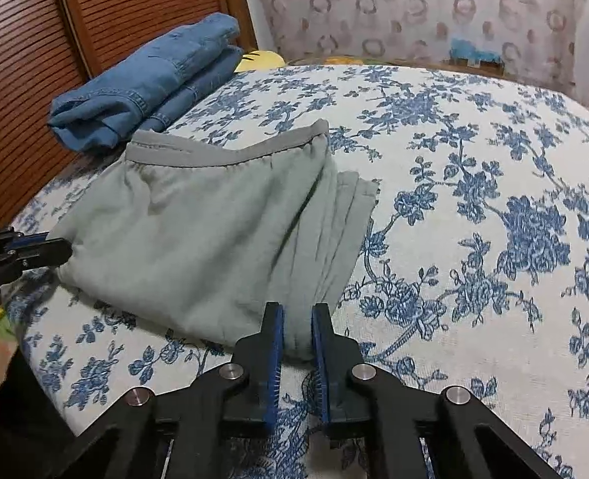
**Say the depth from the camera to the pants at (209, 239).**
About 14.6 cm.

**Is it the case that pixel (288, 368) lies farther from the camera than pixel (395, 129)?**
No.

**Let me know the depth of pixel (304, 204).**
About 16.1 cm.

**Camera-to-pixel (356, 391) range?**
About 7.3 cm.

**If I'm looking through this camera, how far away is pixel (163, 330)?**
About 14.2 cm.

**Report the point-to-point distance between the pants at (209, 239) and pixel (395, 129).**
About 17.4 cm.

